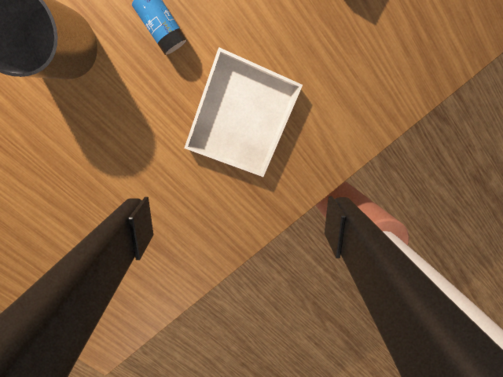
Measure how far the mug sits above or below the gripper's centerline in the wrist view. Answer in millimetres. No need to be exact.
Up 81 mm.
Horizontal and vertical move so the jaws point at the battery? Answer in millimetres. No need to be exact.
Left 93 mm, up 97 mm.
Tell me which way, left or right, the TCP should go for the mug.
Left.
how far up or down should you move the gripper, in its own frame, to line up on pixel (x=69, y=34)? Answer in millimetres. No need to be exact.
Up 83 mm.
